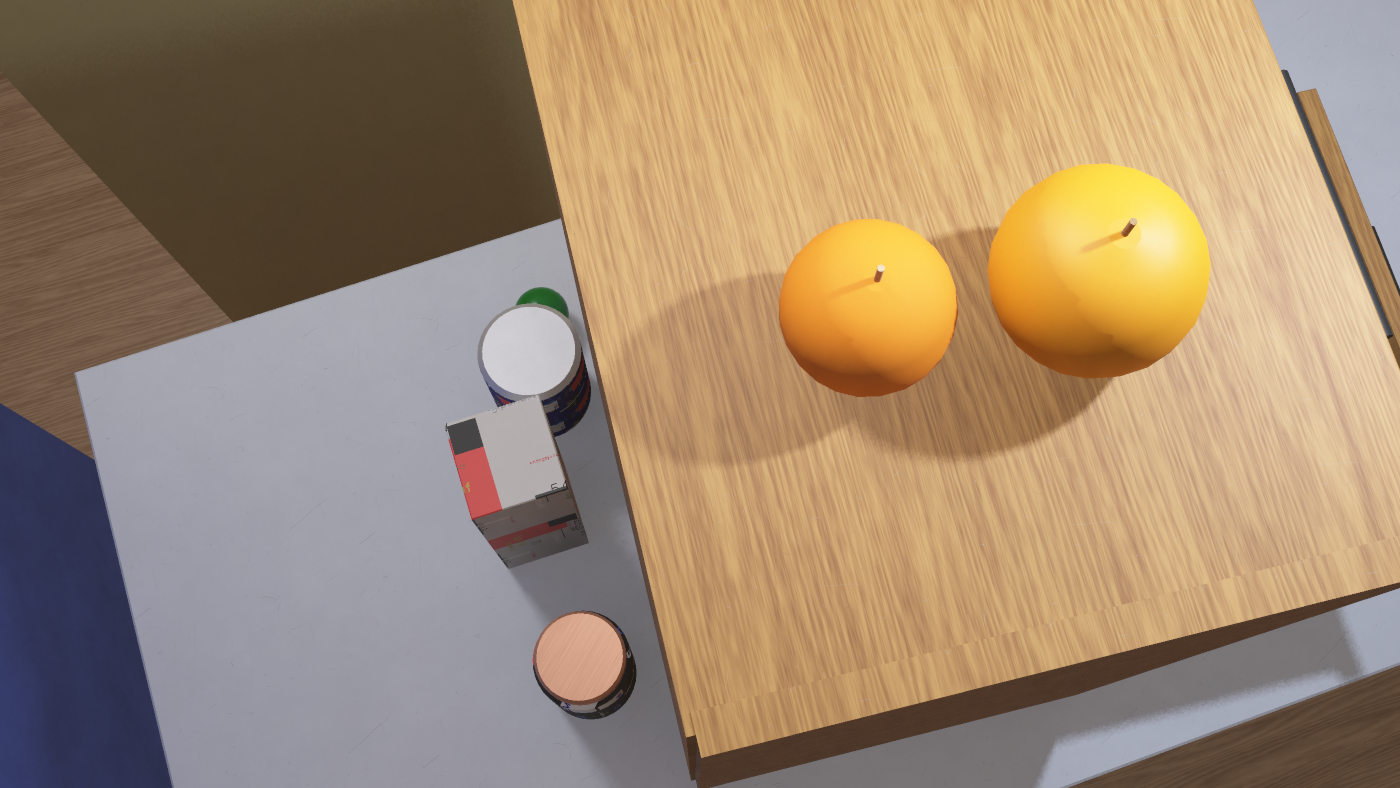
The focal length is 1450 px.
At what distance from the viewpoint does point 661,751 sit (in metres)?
1.059

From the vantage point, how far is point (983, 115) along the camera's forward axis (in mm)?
572

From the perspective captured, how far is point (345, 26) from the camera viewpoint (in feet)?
4.436

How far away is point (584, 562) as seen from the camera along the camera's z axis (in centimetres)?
109.8

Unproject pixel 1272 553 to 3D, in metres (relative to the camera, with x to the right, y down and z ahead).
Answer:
(0.206, 0.057, 0.523)

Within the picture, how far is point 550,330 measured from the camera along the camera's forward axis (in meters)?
1.034

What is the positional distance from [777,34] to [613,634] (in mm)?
496

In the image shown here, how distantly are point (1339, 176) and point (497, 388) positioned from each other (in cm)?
56.6

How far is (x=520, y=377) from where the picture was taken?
102.4 centimetres

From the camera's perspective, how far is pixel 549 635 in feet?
3.162

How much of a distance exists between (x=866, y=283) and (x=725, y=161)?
0.342ft

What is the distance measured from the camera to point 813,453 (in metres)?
0.533

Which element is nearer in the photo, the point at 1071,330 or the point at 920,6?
the point at 1071,330

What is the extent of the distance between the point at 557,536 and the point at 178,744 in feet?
1.044

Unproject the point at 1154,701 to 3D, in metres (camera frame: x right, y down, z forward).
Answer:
(0.335, 0.227, 1.070)

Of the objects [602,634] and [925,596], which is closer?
[925,596]

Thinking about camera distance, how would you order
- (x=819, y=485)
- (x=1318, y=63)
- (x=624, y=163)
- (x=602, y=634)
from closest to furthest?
(x=819, y=485)
(x=624, y=163)
(x=602, y=634)
(x=1318, y=63)

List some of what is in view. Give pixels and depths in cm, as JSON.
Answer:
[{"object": "jar", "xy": [585, 664], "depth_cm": 95.8}]
